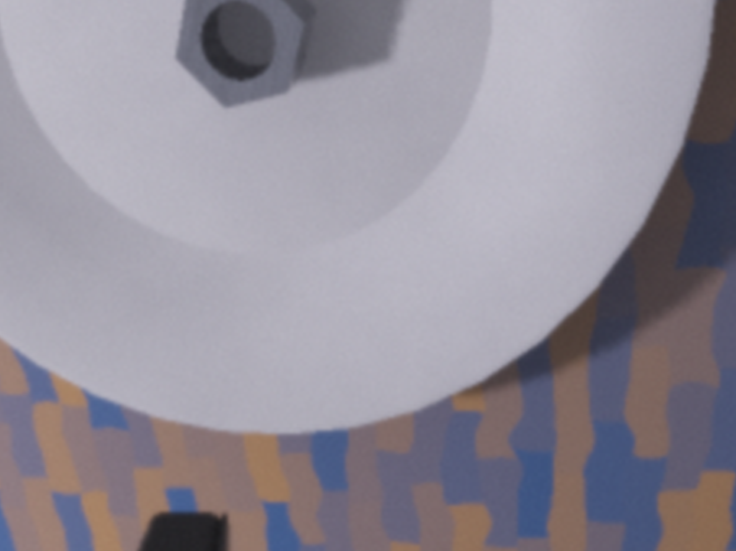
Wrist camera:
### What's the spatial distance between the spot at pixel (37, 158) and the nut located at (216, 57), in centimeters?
~7.0 cm

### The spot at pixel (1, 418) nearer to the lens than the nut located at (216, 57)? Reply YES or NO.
NO

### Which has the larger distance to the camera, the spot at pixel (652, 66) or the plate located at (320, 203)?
The plate located at (320, 203)

